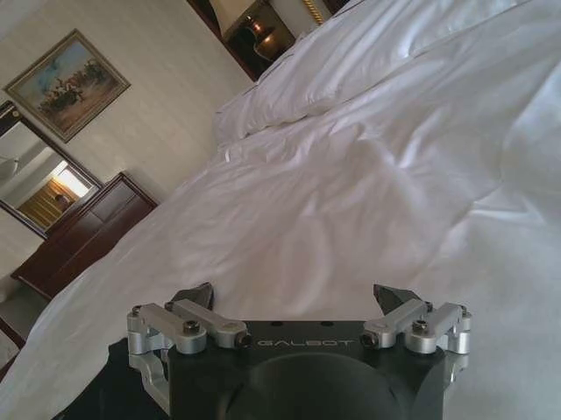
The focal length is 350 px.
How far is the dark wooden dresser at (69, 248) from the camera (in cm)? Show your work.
Actual size ≈ 113.0 cm
Edges: (29, 284), (139, 187)
Apparent size = √((139 − 29)² + (284 − 187)²) = 147 px
Depth = focal length × actual size ÷ apparent size = 350 × 113.0 ÷ 147 = 269.0 cm
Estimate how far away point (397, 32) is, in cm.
47.1
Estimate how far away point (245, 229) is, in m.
0.529
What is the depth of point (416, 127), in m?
0.345
